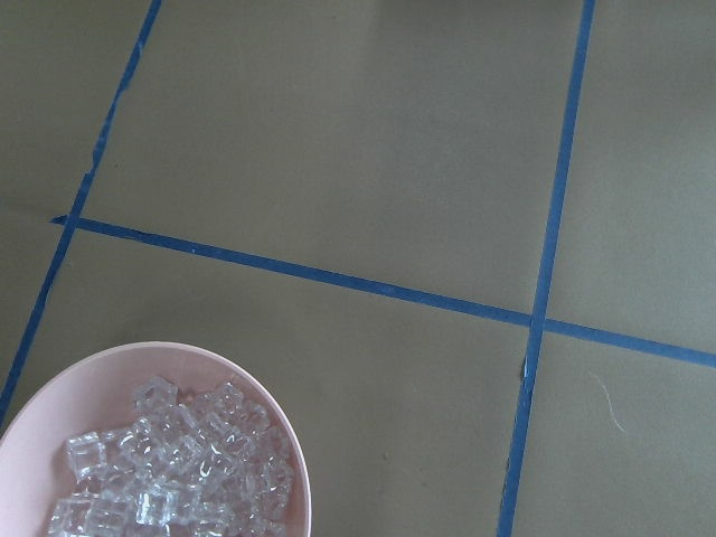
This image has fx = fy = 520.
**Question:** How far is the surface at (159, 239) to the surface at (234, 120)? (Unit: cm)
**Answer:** approximately 12.6 centimeters

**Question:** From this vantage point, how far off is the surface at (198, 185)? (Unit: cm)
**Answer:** approximately 45.3 centimeters

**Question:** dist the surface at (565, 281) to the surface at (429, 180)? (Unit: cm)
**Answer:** approximately 13.9 centimeters

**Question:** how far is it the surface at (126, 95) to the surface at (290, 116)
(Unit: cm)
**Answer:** approximately 15.5 centimeters

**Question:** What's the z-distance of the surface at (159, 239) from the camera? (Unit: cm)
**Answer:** approximately 44.3 centimeters

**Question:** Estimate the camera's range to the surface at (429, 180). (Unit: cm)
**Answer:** approximately 44.3 centimeters

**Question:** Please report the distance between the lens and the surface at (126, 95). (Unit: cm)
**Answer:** approximately 47.7 centimeters

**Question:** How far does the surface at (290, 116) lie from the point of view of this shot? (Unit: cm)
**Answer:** approximately 46.4 centimeters

